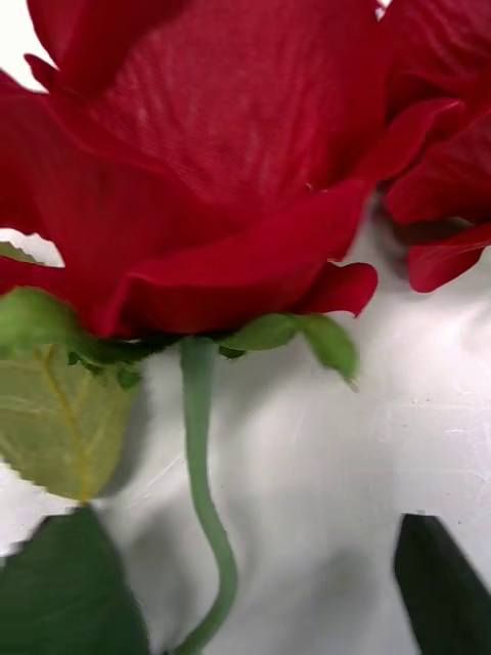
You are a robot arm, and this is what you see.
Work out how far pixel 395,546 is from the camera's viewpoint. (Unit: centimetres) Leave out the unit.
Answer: 10.8
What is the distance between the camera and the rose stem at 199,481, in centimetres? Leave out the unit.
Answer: 11.2
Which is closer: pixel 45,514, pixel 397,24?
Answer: pixel 397,24
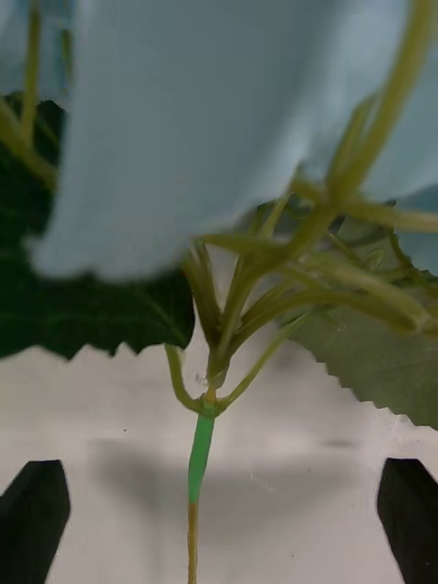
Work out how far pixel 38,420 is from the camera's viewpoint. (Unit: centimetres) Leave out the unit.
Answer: 12.2
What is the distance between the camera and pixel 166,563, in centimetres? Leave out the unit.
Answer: 14.2
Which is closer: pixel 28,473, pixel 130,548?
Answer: pixel 28,473
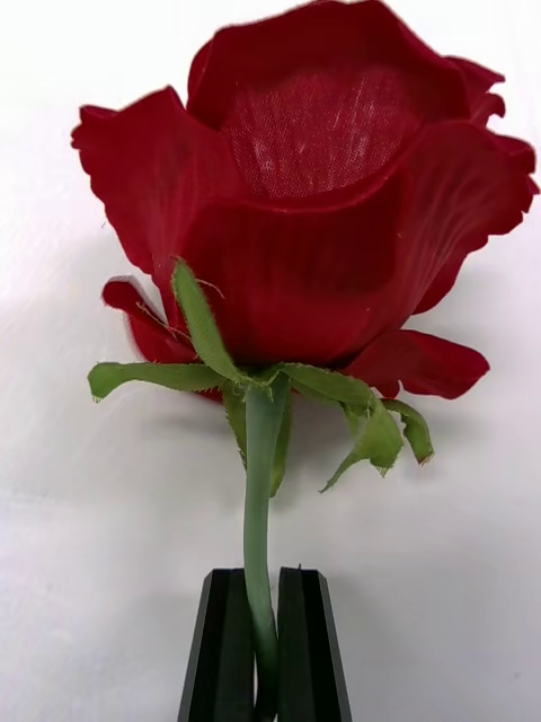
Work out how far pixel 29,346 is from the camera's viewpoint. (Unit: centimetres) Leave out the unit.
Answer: 12.6
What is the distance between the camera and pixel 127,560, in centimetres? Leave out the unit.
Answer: 11.9
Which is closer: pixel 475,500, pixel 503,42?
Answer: pixel 475,500
